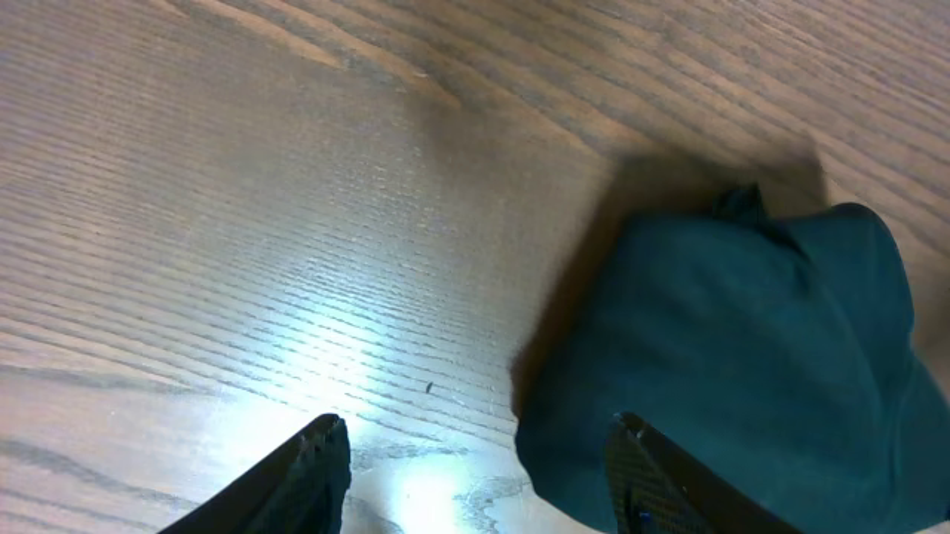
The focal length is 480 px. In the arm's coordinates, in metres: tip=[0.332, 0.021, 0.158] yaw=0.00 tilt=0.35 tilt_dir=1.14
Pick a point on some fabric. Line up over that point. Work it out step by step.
Fabric: at (736, 340)
Going straight down, the gripper lands at: (429, 285)
Offset right in the image ~ 0.135 m
Offset up in the image ~ -0.015 m
Image right, in the arm's axes = (cos(yaw), sin(yaw)) = (cos(0.00), sin(0.00)) = (1.000, 0.000)
Image up, in the arm's axes = (-sin(yaw), cos(yaw)) = (0.000, 1.000)
Move = offset right * image right + offset up * image up = 0.135 * (1.000, 0.000) + (-0.015) * (0.000, 1.000) = (0.135, -0.015) m
Target = tip + move = (0.332, 0.021) + (0.135, -0.015) = (0.467, 0.006) m
Length of the move = sqrt(0.135**2 + (-0.015)**2) = 0.136 m
Lined up before the move (within 0.02 m)? 0.136 >= 0.02, so no
